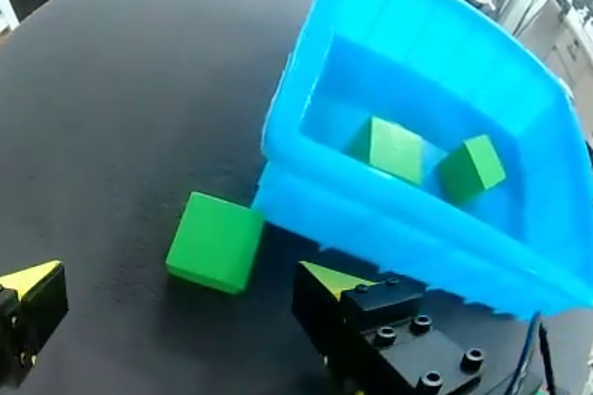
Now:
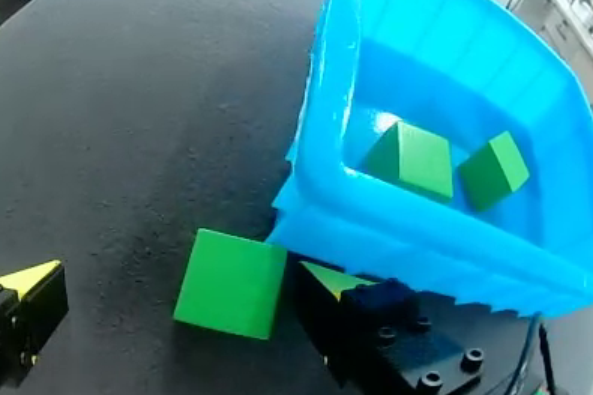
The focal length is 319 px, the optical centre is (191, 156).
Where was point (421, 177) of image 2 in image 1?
[389, 164]
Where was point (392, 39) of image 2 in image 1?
[383, 47]
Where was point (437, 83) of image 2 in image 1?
[425, 89]
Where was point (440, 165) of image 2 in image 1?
[408, 154]
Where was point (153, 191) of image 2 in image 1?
[158, 166]
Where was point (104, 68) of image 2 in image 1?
[121, 60]
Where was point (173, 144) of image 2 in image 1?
[178, 128]
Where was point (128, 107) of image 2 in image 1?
[141, 95]
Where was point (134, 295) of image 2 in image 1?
[135, 252]
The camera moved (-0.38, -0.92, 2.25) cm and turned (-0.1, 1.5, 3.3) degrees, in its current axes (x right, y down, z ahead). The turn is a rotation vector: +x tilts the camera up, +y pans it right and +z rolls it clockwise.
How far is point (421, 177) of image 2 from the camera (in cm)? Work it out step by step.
In image 1: (389, 164)
Lens distortion: too large to triangulate
Estimated depth ≈ 9.6 cm
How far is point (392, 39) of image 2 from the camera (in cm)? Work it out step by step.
In image 1: (383, 47)
Lens distortion: too large to triangulate
Estimated depth ≈ 16.4 cm
